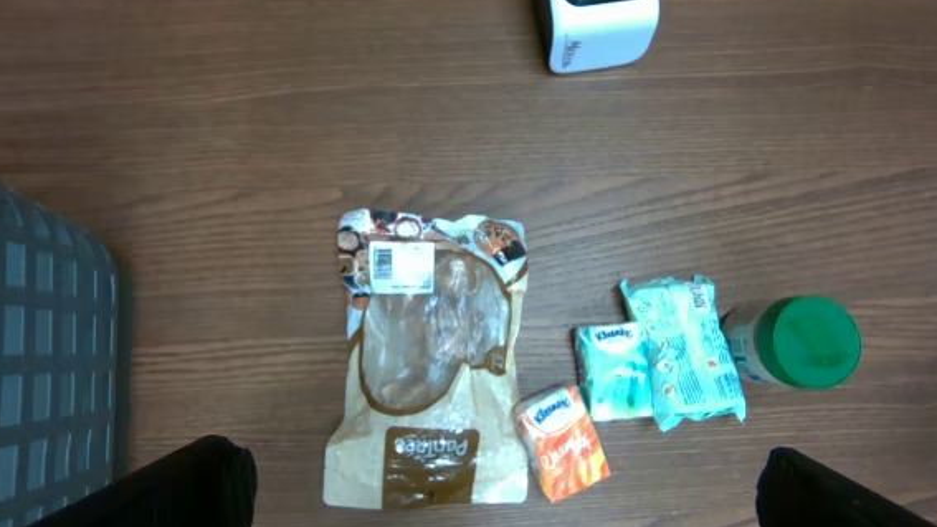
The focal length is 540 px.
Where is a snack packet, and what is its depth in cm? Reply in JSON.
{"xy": [556, 427], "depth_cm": 40.1}
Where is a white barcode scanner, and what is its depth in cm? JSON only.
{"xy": [599, 14], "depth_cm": 42.0}
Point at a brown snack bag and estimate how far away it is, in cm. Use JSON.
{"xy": [423, 448], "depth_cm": 39.7}
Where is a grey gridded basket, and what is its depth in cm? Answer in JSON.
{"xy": [48, 377], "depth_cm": 30.4}
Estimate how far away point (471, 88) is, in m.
0.469
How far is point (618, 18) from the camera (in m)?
0.423
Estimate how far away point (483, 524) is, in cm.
42.0
